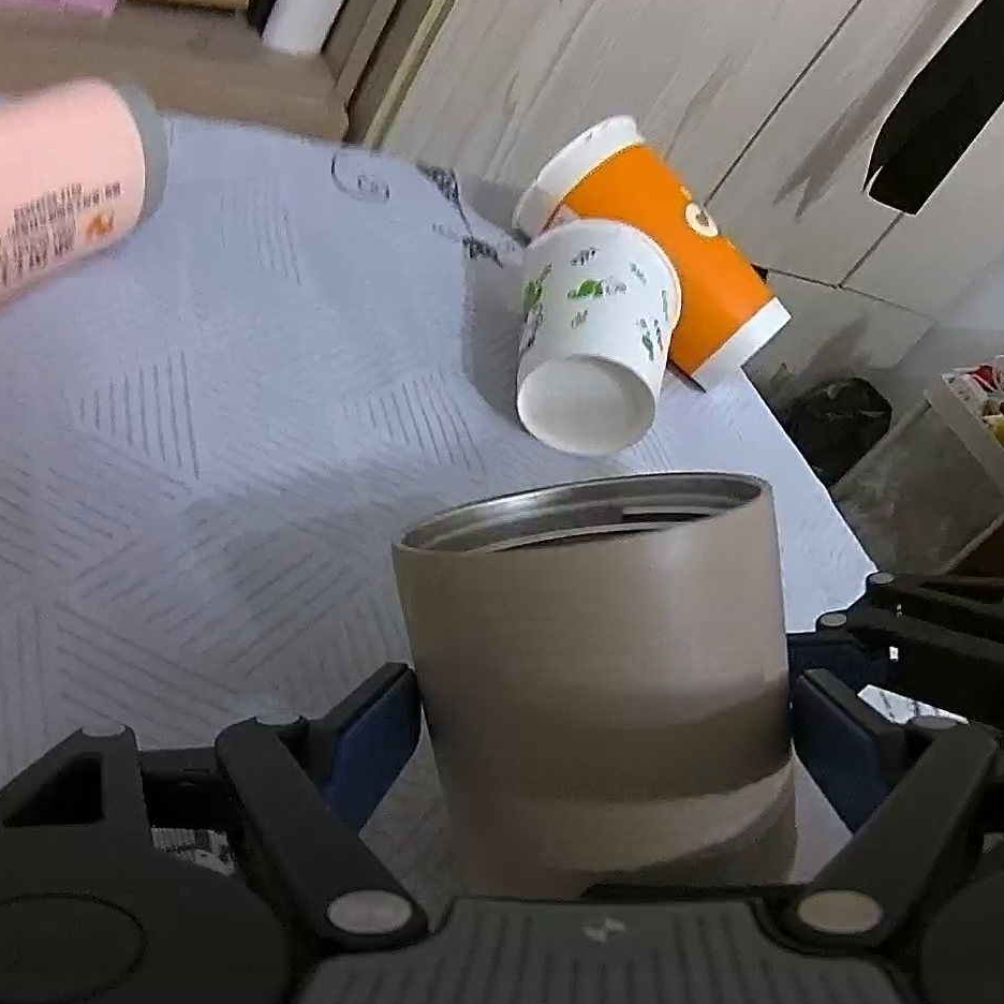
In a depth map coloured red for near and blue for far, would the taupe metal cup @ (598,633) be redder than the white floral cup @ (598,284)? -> yes
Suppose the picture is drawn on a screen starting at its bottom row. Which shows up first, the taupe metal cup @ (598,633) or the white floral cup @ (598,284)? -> the taupe metal cup
